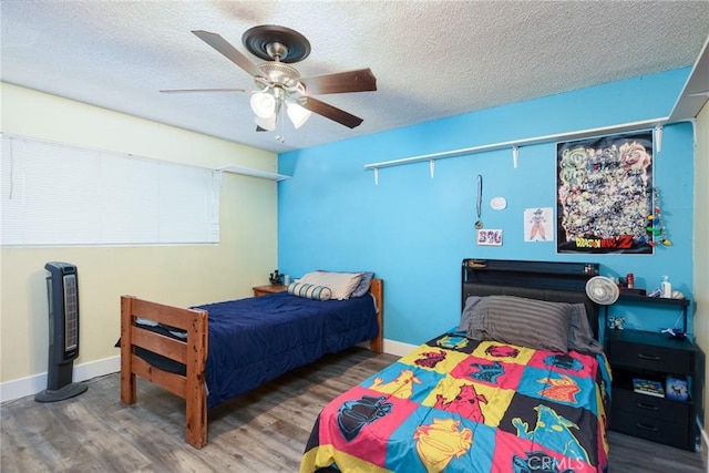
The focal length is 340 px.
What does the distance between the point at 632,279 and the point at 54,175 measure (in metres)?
4.70

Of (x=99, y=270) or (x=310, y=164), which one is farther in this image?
(x=310, y=164)

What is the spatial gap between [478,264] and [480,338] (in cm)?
77

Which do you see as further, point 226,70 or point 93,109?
point 93,109

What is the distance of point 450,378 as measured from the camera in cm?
188

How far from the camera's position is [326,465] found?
1.49 metres

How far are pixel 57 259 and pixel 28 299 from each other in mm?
366

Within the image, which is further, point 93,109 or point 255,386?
point 93,109

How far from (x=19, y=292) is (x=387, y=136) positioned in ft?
11.9

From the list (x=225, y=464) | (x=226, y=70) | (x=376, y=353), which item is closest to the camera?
(x=225, y=464)

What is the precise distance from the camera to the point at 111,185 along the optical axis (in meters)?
3.26

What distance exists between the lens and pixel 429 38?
2.03 metres

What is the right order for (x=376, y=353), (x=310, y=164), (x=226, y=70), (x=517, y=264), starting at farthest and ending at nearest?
(x=310, y=164)
(x=376, y=353)
(x=517, y=264)
(x=226, y=70)

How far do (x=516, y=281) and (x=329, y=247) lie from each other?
2.21 m

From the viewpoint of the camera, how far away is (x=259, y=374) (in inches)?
98.1

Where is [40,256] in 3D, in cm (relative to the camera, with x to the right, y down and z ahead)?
(-265, 17, 285)

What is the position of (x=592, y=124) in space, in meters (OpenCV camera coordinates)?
(1.88, -0.89, 2.68)

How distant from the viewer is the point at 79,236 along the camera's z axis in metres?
3.05

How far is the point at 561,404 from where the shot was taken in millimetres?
1556

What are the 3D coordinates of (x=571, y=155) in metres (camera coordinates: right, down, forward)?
(1.76, -0.66, 2.75)

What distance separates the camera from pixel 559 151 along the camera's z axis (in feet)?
9.20

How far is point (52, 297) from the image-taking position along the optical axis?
2.69 m

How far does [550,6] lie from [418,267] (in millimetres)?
2399
